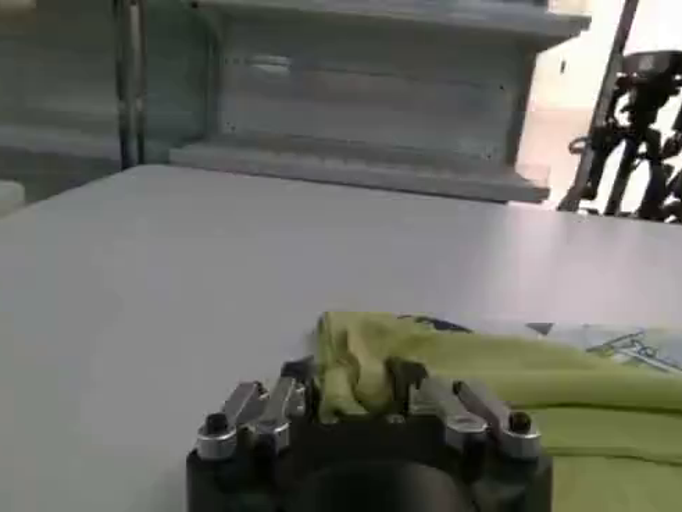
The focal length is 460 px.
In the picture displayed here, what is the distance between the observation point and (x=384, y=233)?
451mm

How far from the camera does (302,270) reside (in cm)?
34.6

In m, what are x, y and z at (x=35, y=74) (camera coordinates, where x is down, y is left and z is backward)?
(-0.560, 0.945, -1.382)

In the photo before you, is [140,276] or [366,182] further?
[366,182]

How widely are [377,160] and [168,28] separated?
685 mm

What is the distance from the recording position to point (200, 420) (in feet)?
0.62

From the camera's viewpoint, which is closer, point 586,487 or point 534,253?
point 586,487

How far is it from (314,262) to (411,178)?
30.57 inches

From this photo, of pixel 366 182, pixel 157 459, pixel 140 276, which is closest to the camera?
pixel 157 459

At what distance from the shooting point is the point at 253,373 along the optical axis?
0.730 ft

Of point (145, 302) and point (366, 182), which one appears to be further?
point (366, 182)

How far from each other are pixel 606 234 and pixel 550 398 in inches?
15.55

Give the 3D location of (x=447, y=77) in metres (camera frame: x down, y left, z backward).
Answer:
(-0.516, -0.308, -1.341)

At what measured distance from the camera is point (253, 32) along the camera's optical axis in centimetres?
132.1

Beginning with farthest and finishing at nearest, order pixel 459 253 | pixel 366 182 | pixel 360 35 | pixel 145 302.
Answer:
pixel 360 35 → pixel 366 182 → pixel 459 253 → pixel 145 302

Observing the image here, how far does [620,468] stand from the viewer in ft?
0.61

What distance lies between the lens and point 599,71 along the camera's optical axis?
1.36 meters

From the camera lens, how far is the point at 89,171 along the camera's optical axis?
1415 mm

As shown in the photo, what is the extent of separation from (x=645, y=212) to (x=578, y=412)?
1102 mm

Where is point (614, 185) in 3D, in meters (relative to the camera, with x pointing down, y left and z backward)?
(-0.180, -0.701, -1.195)

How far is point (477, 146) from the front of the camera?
1.40 m

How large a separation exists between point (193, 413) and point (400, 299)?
16.8 cm

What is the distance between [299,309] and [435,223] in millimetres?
264
